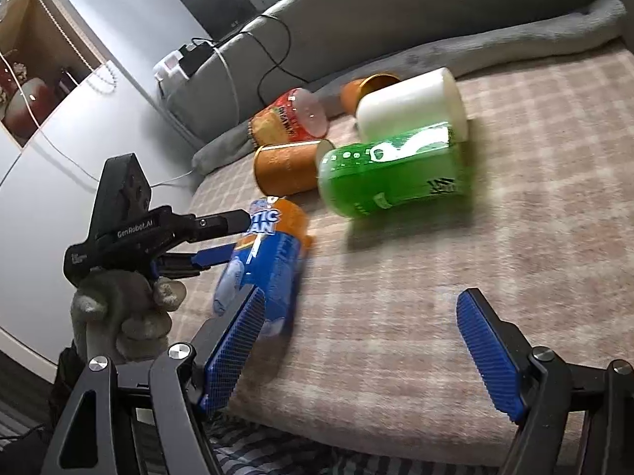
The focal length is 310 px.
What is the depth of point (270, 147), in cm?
34.8
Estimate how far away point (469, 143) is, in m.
0.276
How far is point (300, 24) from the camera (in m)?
0.391
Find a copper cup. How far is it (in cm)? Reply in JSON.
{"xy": [285, 169], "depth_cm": 33.2}
